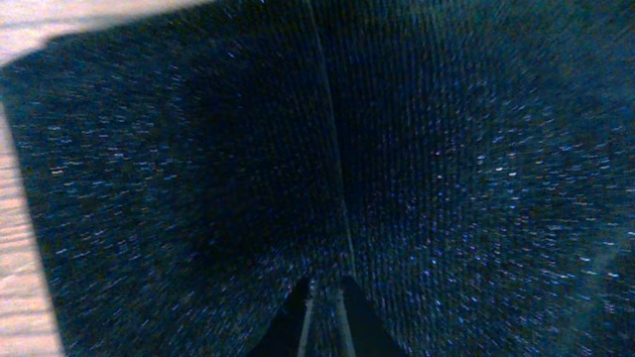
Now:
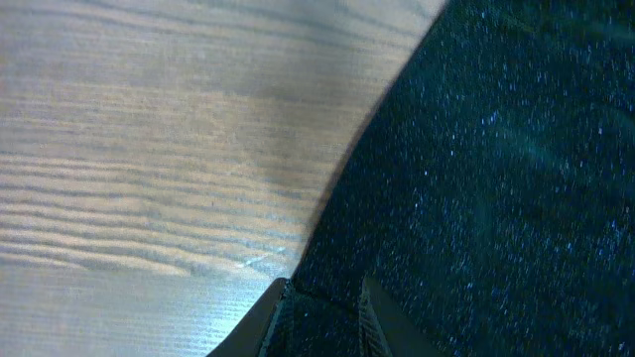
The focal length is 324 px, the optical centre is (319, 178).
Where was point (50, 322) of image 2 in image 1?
out of view
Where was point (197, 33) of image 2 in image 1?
out of view
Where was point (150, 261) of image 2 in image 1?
out of view
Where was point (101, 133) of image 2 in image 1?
out of view
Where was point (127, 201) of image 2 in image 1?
out of view
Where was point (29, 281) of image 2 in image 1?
out of view
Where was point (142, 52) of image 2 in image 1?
out of view
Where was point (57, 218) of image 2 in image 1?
out of view
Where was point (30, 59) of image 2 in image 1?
out of view
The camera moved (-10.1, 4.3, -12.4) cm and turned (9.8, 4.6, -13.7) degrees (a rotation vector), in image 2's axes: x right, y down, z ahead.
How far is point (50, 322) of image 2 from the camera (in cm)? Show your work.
In image 1: out of view, so can't triangulate
Depth by eye ≈ 22.8 cm
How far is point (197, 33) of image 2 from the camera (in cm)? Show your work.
In image 1: out of view, so can't triangulate
Depth by eye ≈ 26.5 cm
